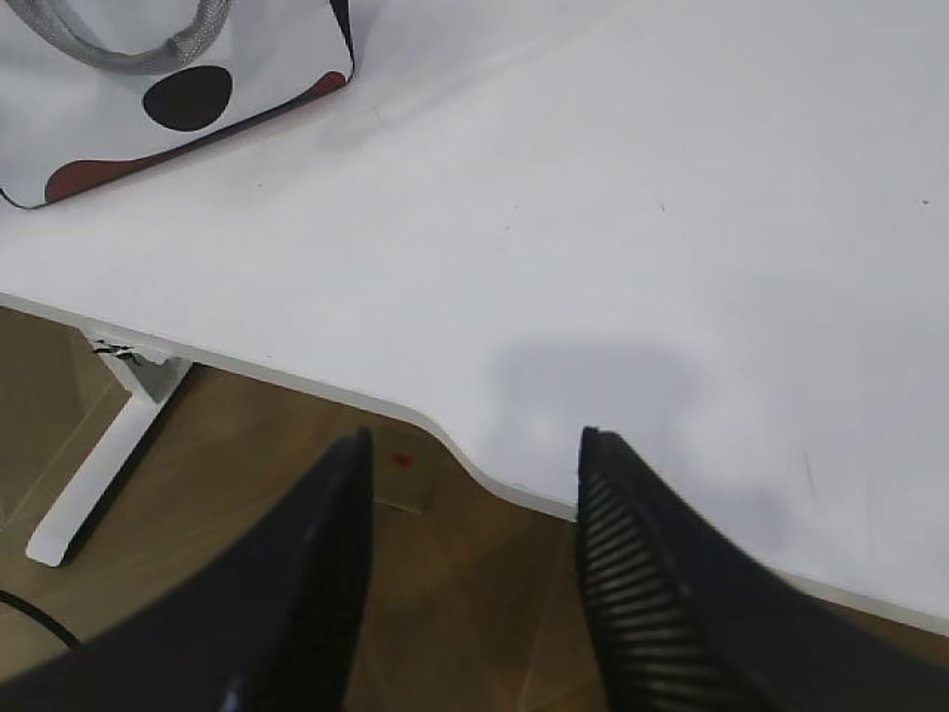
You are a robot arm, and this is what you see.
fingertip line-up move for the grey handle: Left 0.153 meters, up 0.046 meters.
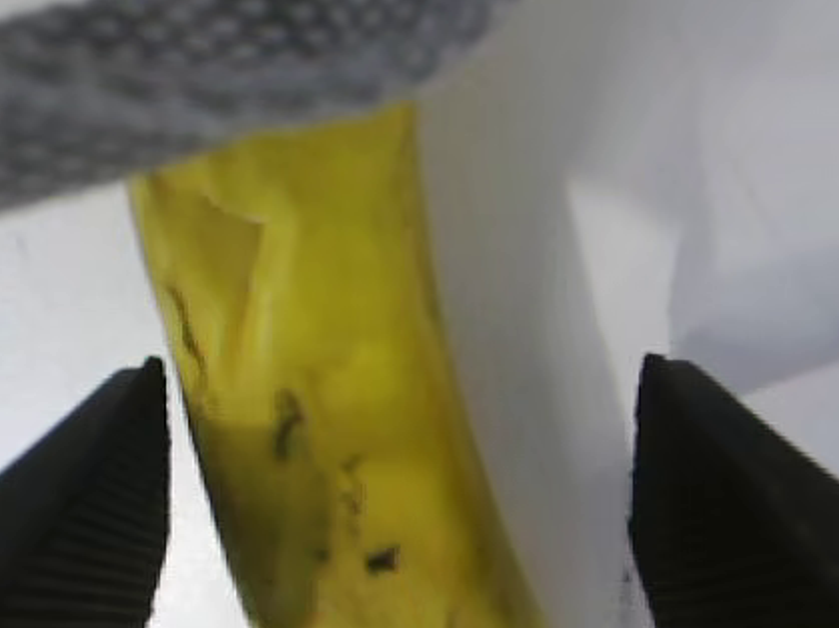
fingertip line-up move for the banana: Left 0.002 meters, down 0.011 meters.
